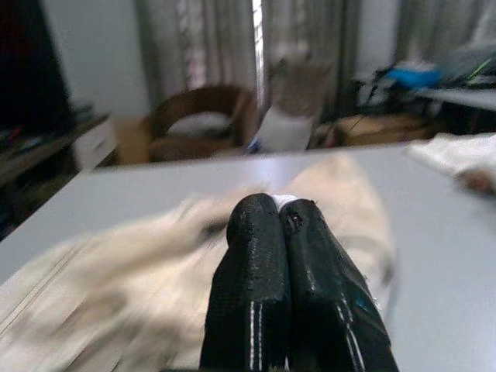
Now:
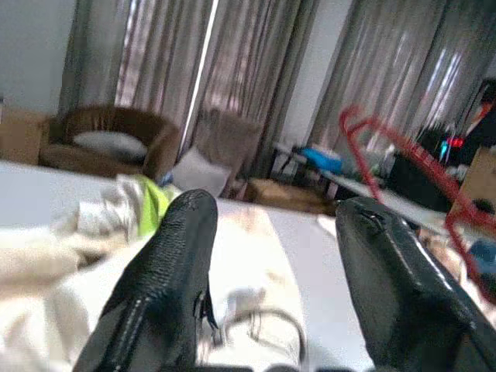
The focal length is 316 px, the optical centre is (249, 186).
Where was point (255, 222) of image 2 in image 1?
[339, 167]
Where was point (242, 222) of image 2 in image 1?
[327, 170]
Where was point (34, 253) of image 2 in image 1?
[165, 233]
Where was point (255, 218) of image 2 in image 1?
[339, 162]
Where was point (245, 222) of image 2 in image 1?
[330, 169]
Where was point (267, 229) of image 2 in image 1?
[352, 171]
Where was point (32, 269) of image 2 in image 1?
[167, 244]
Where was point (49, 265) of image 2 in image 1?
[177, 240]
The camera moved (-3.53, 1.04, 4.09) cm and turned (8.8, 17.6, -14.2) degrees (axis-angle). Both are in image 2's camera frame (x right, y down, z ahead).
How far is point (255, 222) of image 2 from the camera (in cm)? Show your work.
Match in image 1: (339, 167)
Lens distortion: small
Without the rotation = (339, 167) rotated by (-8.8, -17.6, 14.2) degrees = (237, 225)
Disparity in x = 237 − 255 = -18 px
Pixels from centre = 237 − 249 = -12 px
Depth = (focal length × move right − pixels from centre × move ahead) / disparity = (316 × (-3.53) − (-12) × 4.09) / (-18) = (-1115.48 − (-49.08)) / (-18) = -1066.4 / (-18) = 59.2 cm
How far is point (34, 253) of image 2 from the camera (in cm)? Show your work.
Match in image 1: (165, 233)
Lens distortion: small
Without the rotation = (165, 233) rotated by (-8.8, -17.6, 14.2) degrees = (25, 255)
Disparity in x = 25 − 34 = -9 px, too small to triangulate
Depth ≈ 28.9 cm
